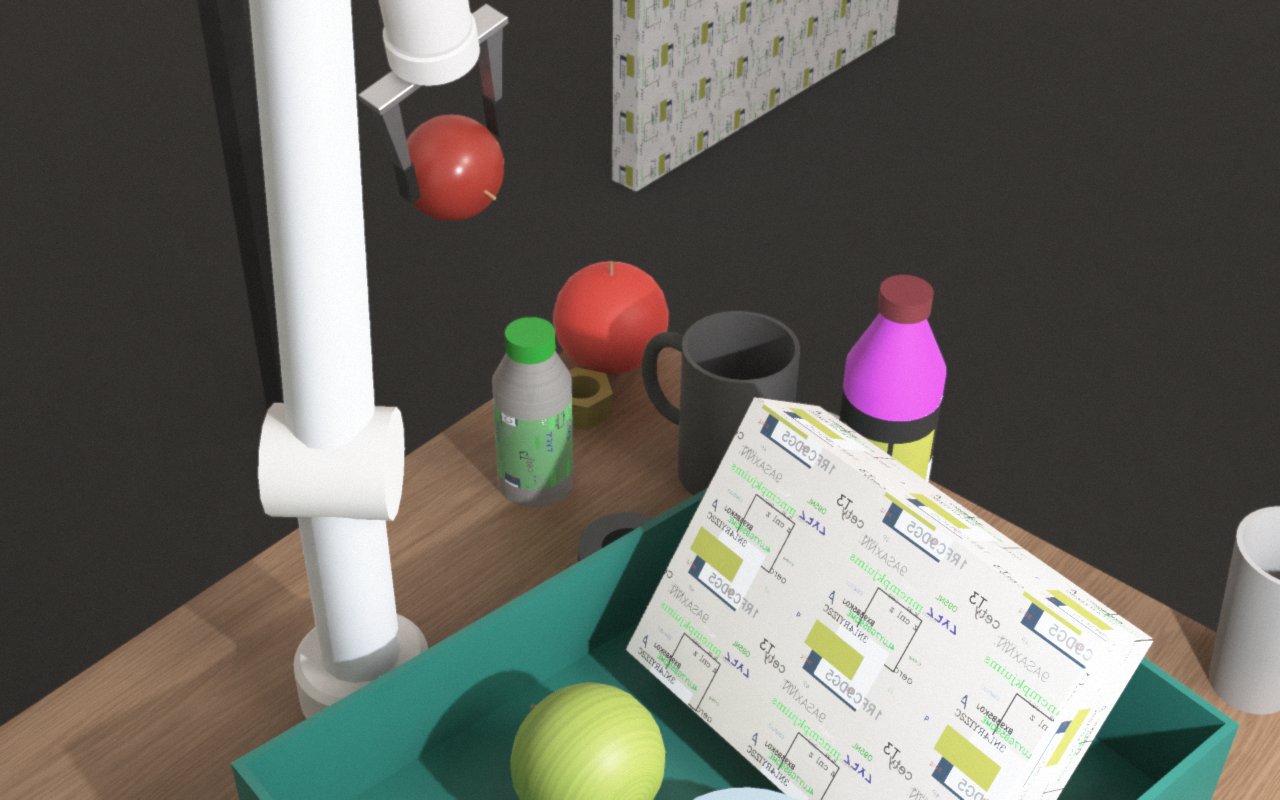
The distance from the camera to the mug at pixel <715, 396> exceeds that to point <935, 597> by 207 mm.
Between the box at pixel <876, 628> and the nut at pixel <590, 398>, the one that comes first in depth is the box.
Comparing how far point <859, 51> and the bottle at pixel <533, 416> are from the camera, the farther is point <859, 51>.
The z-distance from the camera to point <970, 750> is 772 mm.
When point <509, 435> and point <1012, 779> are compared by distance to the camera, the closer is point <1012, 779>.
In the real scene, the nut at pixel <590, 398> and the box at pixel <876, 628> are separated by 348 mm, point to point.
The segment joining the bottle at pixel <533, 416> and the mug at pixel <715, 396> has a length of 111 mm.
